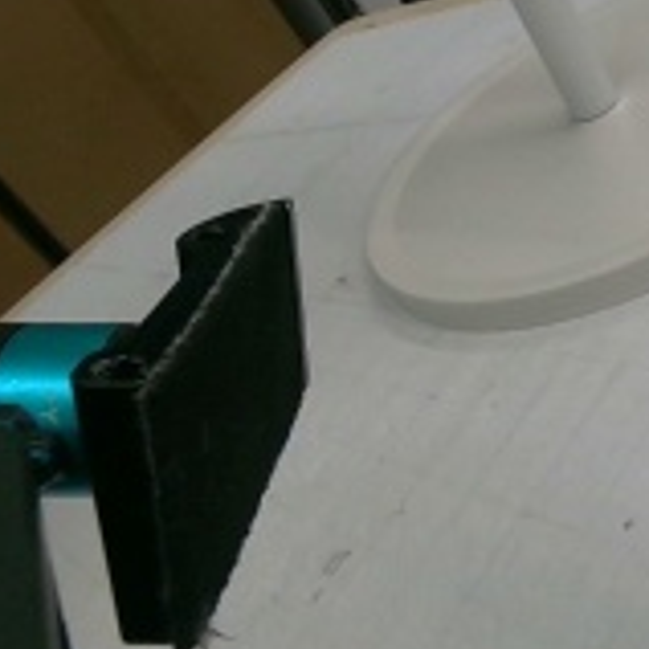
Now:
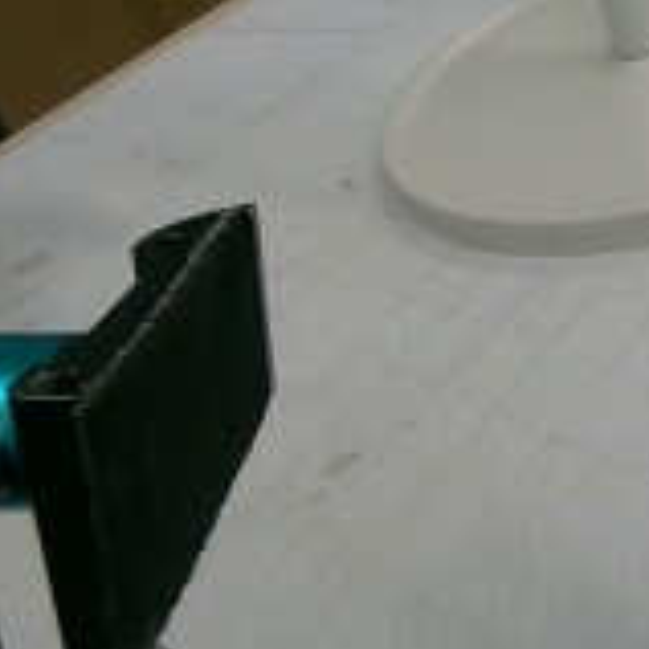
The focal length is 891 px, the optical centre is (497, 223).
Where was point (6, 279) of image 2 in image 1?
hidden
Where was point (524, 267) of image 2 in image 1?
[498, 342]
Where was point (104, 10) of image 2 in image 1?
[146, 126]
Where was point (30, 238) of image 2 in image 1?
hidden
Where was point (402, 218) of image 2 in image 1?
[389, 307]
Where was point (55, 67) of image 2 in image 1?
[108, 188]
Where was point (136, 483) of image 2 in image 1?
on the gripper
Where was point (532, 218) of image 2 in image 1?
[498, 294]
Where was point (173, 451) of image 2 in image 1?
on the gripper
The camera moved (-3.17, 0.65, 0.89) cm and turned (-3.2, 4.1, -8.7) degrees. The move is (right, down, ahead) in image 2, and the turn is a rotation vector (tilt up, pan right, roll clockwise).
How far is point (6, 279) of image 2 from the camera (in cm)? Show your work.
Match in image 1: hidden, so can't triangulate
Depth by eye: about 38.7 cm
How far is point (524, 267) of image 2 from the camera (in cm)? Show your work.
Match in image 1: (498, 342)
Lens distortion: small
Corrected for the turn = (498, 342) rotated by (3.2, -4.1, 8.7) degrees = (420, 286)
Shift in x = 420 - 524 = -104 px
Pixels from centre = 420 - 497 = -77 px
Depth = (focal length * move right - pixels from centre * move ahead) / shift = (891 * (-3.17) - (-77) * 0.89) / (-104) = (-2824.47 - (-68.53)) / (-104) = -2755.94 / (-104) = 26.5 cm
